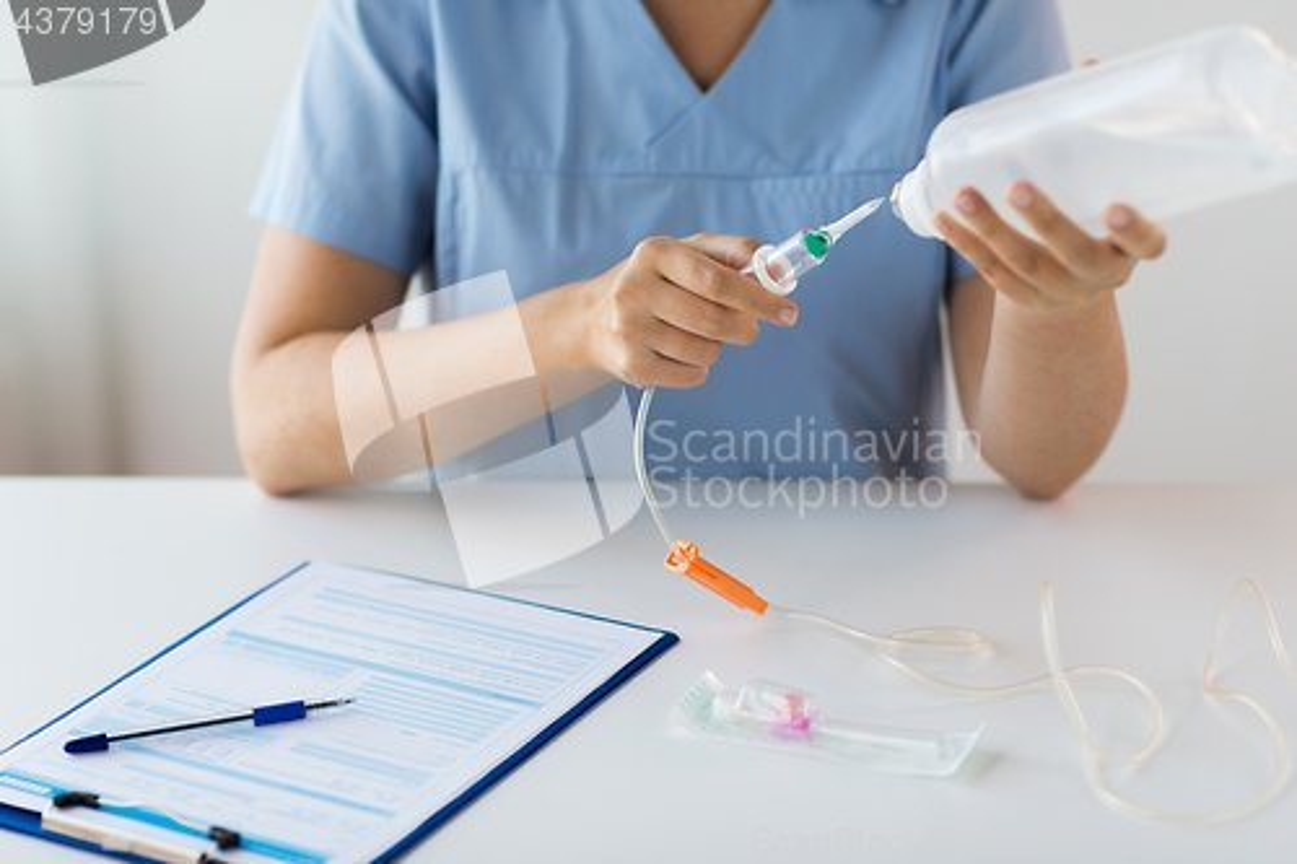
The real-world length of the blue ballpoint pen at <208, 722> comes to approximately 0.140m.
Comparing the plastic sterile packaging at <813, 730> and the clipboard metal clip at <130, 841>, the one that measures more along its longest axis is the plastic sterile packaging.
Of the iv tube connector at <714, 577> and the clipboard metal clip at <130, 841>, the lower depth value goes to the clipboard metal clip.
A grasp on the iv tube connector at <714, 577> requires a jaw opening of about 0.012m.
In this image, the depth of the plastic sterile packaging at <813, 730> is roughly 0.829m.
